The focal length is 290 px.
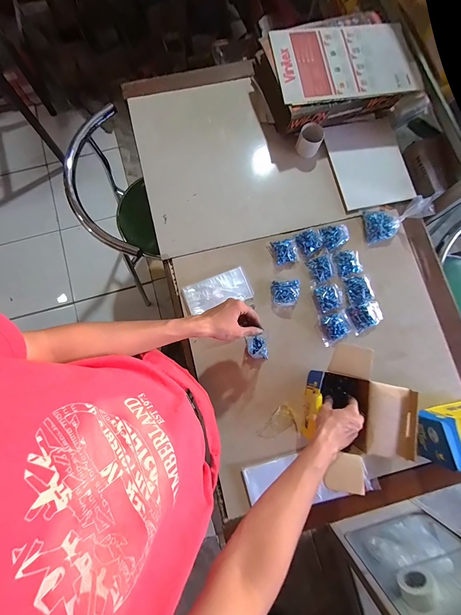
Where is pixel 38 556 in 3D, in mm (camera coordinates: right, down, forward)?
(-115, 149, 171)

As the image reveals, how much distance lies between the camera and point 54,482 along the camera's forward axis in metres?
0.20

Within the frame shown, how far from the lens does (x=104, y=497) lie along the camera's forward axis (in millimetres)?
234

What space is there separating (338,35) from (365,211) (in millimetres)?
435

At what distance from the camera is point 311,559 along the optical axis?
127.0 cm

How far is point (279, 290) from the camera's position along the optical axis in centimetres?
67.9

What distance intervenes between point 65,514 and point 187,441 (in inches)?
7.05

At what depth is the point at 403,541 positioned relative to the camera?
3.479ft

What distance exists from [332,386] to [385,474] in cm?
23.1

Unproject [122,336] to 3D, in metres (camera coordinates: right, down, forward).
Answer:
(-0.160, 0.043, 0.422)

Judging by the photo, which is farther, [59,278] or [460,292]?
[59,278]

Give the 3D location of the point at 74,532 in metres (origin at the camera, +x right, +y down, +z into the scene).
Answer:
(-0.108, 0.156, 0.198)

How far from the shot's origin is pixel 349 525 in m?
1.13

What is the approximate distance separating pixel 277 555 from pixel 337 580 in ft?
4.19

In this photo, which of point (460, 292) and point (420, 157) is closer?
point (420, 157)

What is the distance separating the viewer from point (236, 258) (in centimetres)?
71.0

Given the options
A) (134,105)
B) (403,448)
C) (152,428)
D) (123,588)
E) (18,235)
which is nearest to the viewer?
(123,588)

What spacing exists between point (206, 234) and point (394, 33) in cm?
67.6

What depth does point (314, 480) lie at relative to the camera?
0.42m

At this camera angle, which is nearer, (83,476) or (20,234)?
(83,476)

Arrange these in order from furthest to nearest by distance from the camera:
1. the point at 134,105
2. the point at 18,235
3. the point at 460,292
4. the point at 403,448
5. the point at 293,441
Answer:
1. the point at 18,235
2. the point at 460,292
3. the point at 134,105
4. the point at 293,441
5. the point at 403,448

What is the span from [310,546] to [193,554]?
4.492 feet

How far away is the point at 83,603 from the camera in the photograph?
174 mm
